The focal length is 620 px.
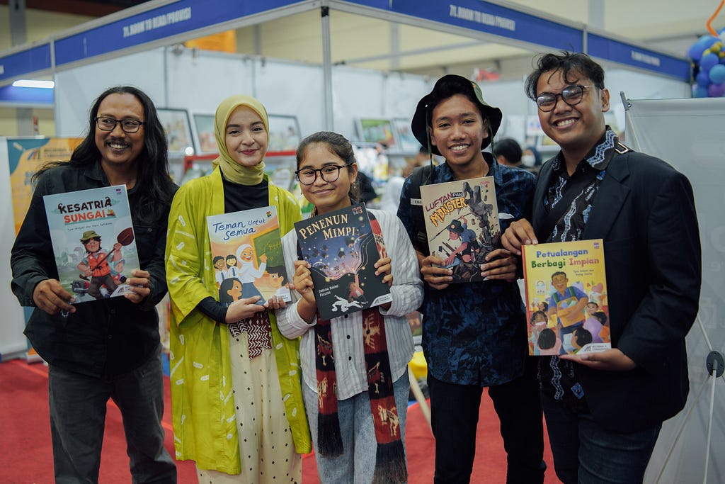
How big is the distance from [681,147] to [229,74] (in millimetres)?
5043

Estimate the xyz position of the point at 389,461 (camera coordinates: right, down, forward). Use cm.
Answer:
(8, 68, 191)

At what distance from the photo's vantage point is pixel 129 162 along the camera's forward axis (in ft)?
7.39

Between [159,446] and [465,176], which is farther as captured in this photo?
[159,446]

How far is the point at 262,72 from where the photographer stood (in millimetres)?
6684

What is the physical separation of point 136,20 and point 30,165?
72.2 inches

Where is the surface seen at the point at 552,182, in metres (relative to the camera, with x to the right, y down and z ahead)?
(0.57, -0.18, 1.85)

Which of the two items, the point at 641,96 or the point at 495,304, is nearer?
the point at 495,304

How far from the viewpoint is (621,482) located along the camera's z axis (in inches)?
65.1

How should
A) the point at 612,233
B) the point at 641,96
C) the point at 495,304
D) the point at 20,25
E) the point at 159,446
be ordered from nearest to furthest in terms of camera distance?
the point at 612,233, the point at 495,304, the point at 159,446, the point at 641,96, the point at 20,25

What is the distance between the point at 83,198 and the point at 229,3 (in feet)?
5.56

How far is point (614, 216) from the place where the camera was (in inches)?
63.0

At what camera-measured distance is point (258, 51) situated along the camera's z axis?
47.7 feet

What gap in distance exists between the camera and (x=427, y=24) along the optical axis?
11.4ft

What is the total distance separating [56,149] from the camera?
4.88 metres

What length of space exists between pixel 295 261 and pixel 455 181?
0.55m

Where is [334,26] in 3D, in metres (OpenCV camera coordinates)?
(-0.61, -4.66, 13.33)

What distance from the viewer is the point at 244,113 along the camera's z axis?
2045 mm

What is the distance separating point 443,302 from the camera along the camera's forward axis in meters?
2.04

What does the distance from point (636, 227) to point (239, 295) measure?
3.90ft

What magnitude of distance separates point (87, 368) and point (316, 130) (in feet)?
17.8

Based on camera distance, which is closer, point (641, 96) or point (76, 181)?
point (76, 181)

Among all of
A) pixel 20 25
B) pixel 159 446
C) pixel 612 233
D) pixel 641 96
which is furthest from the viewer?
pixel 20 25
